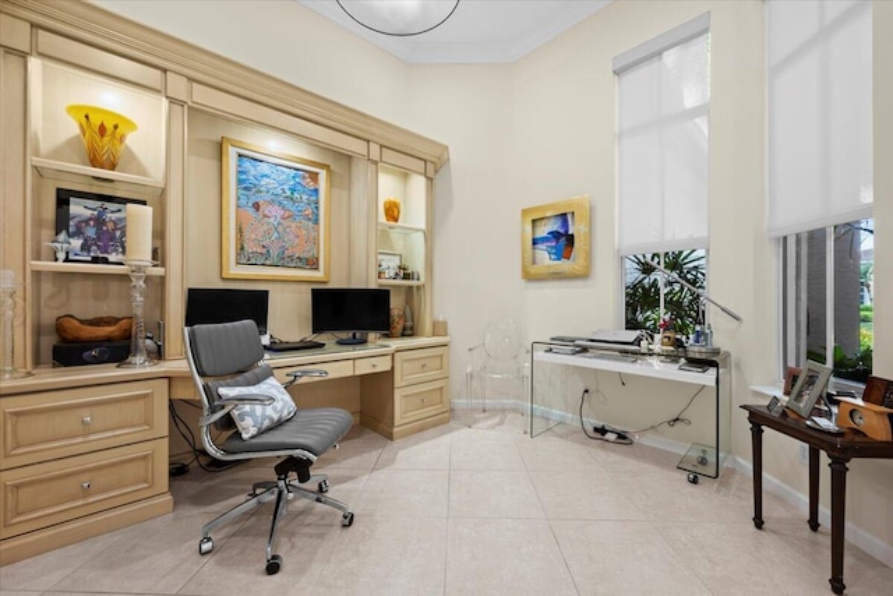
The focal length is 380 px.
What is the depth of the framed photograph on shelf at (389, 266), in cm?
374.7
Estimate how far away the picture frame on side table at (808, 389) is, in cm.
175.3
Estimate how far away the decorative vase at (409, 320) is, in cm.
390.4
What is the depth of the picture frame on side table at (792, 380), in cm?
198.4
